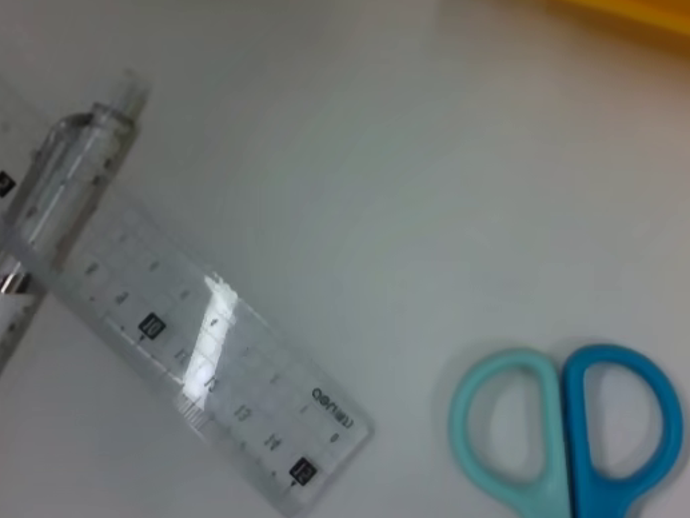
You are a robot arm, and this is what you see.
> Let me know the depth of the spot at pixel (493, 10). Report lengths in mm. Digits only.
207
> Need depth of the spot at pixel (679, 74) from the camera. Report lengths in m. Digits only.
0.20
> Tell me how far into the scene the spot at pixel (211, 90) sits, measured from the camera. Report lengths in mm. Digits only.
213
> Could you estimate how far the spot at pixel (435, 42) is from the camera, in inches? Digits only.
8
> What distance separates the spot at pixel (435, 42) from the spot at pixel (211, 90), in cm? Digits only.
6
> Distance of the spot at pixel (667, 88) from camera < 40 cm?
Yes
